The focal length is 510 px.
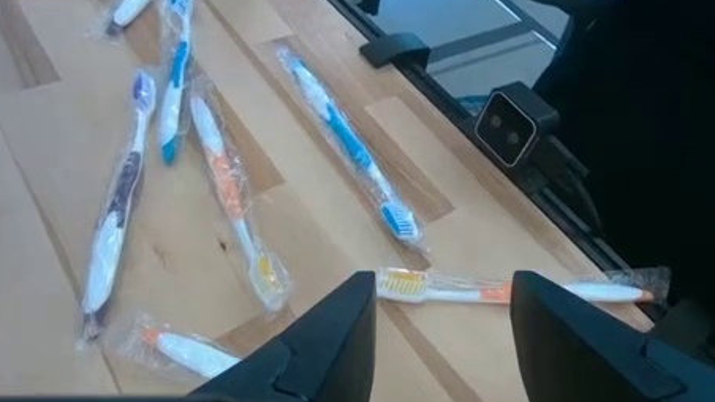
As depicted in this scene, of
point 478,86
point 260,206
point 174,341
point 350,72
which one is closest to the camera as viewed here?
point 174,341

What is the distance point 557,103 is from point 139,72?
0.320 metres

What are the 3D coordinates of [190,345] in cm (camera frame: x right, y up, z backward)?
(-8.3, -7.3, -26.4)

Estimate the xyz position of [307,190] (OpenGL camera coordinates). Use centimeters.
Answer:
(-3.2, 0.7, -34.1)

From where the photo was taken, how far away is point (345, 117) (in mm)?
386

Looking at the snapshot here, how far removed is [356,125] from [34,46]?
240 millimetres

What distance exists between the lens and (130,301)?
0.920 ft

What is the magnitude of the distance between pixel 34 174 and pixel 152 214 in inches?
2.98

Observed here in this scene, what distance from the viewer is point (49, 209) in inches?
12.16

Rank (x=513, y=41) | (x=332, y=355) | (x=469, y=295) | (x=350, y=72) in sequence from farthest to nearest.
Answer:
(x=513, y=41) → (x=350, y=72) → (x=469, y=295) → (x=332, y=355)

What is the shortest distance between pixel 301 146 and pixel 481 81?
1.589m

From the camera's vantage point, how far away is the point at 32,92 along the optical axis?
14.31 inches

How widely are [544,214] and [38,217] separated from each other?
1.041 feet

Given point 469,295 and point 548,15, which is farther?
point 548,15

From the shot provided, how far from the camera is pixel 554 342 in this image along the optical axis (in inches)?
3.15

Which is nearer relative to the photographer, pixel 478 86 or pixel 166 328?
pixel 166 328

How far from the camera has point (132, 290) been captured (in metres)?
0.284

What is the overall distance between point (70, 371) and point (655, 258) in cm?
35.2

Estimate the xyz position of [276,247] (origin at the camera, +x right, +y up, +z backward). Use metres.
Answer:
(-0.048, -0.028, -0.311)

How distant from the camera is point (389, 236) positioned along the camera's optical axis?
32.6cm

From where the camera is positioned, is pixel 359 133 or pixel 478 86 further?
pixel 478 86

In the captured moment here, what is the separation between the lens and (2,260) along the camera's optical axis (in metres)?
0.287

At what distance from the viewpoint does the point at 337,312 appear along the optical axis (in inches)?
3.26
